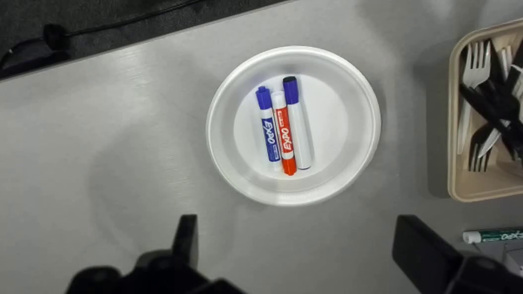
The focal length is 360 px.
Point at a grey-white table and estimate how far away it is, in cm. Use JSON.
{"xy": [29, 173], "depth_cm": 57.2}
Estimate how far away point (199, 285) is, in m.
0.099
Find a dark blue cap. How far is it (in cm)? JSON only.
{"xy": [292, 93], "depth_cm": 45.6}
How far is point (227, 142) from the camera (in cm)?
51.1
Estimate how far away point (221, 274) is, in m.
0.651
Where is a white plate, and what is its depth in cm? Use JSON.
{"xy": [294, 197], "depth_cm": 53.4}
